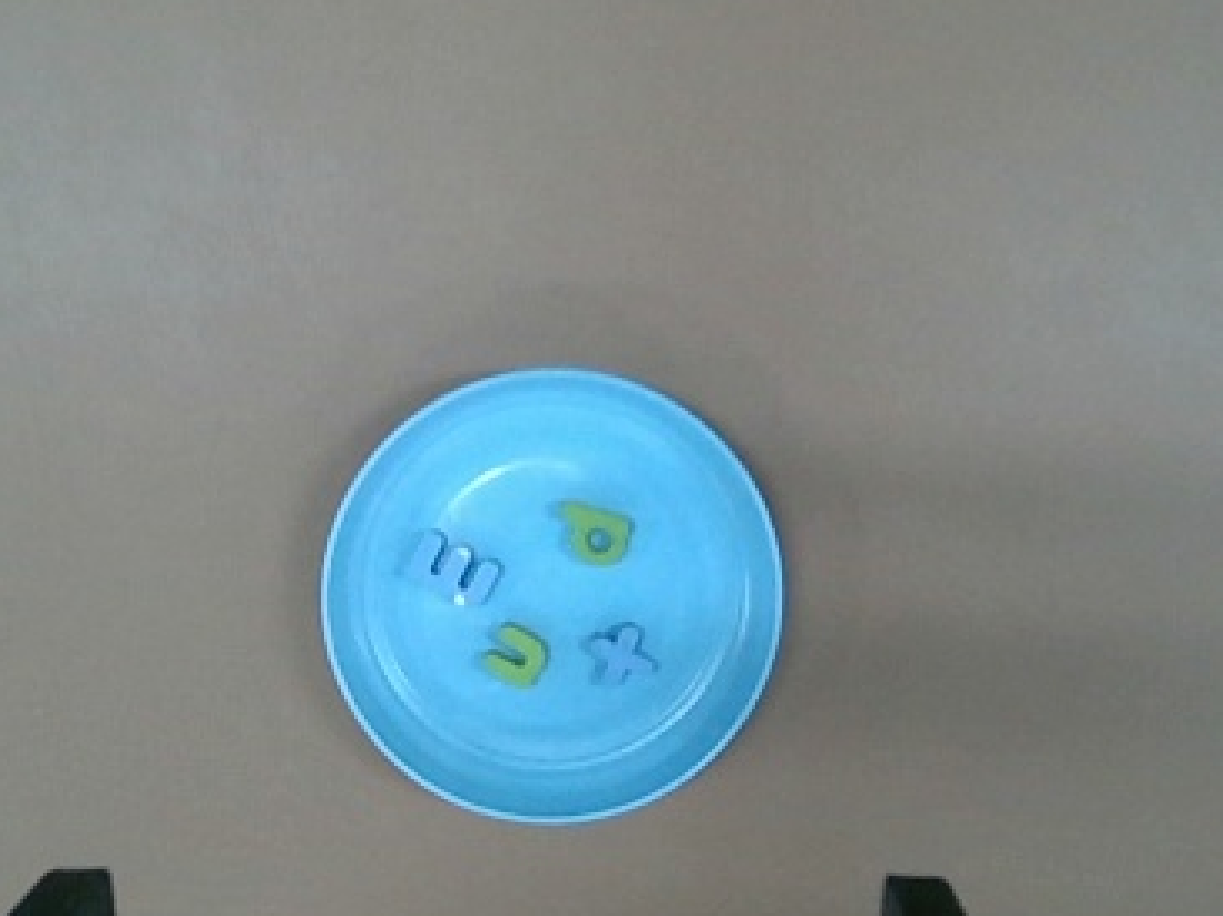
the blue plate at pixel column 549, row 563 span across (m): 0.200
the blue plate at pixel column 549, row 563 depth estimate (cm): 58.2
